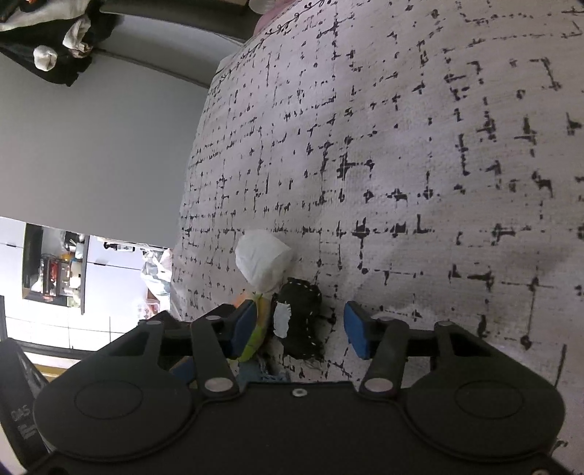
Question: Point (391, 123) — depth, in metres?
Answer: Along the camera's viewing axis, point (391, 123) is 0.148 m out.

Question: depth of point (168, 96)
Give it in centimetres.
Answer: From the lens, point (168, 96) is about 118.1 cm away.

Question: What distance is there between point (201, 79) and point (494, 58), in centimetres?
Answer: Point (201, 79) and point (494, 58) sit about 153.6 cm from each other.

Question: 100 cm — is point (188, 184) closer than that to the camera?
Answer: Yes.

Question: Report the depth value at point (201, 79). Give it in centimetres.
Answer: The distance from the camera to point (201, 79) is 123.8 cm.

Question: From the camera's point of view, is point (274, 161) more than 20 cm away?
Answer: Yes.

